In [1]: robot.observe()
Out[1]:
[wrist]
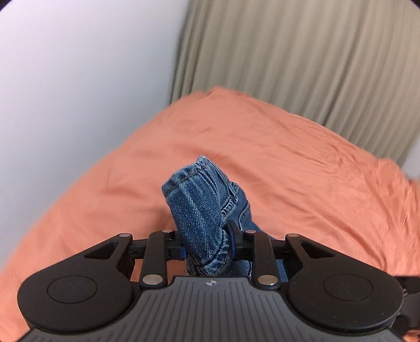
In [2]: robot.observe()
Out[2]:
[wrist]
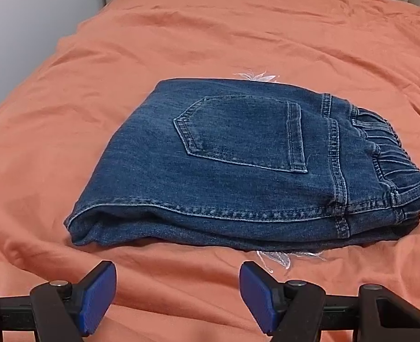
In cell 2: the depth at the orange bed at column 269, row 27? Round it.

0.73 meters

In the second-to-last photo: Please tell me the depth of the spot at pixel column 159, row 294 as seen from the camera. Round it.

0.05 meters

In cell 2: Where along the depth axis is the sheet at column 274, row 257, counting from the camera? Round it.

0.29 meters

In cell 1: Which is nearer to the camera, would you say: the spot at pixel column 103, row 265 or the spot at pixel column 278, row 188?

the spot at pixel column 103, row 265

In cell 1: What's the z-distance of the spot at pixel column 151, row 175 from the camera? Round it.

0.38 meters

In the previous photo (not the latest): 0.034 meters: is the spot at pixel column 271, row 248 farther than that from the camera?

yes

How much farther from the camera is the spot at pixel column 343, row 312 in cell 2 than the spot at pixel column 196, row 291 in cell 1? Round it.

0.03 meters

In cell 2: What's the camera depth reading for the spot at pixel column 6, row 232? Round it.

0.27 meters

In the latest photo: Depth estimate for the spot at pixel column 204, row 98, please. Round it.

0.40 meters

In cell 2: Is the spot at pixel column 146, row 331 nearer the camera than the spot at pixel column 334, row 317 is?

no

